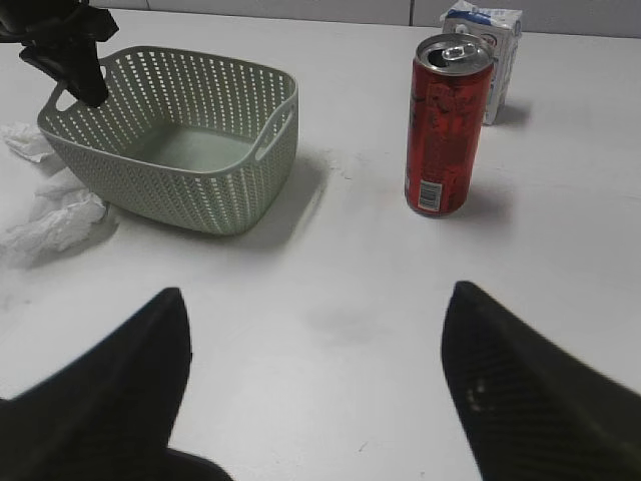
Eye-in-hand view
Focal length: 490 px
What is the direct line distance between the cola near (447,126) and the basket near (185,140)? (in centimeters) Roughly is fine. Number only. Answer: 29
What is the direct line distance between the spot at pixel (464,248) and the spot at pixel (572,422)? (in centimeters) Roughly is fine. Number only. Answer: 34
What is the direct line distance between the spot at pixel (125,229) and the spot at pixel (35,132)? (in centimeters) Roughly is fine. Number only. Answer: 18
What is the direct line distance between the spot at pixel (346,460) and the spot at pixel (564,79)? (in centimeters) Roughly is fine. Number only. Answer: 46
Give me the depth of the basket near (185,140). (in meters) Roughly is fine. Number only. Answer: 0.52
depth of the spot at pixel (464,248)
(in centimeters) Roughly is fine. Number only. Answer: 40
